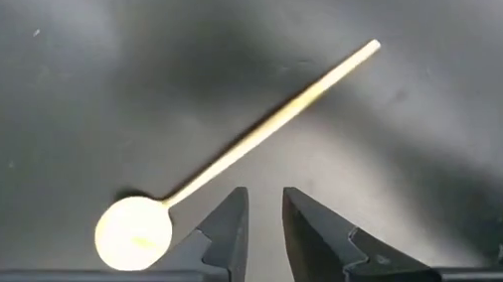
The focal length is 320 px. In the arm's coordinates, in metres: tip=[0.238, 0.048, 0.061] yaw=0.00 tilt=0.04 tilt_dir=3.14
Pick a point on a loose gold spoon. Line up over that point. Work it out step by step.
Loose gold spoon: pixel (223, 161)
Spot straight below the gripper: (267, 134)
Error right in the picture ~ -0.025 m
Error up in the picture ~ -0.017 m
Picture right, in the arm's axes = (cos(yaw), sin(yaw)) = (cos(0.00), sin(0.00)) = (1.000, 0.000)
Picture up, in the arm's axes = (-sin(yaw), cos(yaw)) = (0.000, 1.000)
Move = error right * picture right + error up * picture up = -0.025 * (1.000, 0.000) + (-0.017) * (0.000, 1.000) = (-0.025, -0.017) m
Target = tip + move = (0.238, 0.048) + (-0.025, -0.017) = (0.213, 0.031) m
Distance to move = sqrt((-0.025)**2 + (-0.017)**2) = 0.030 m
Lined up already (within 0.02 m)? 0.030 >= 0.02, so no
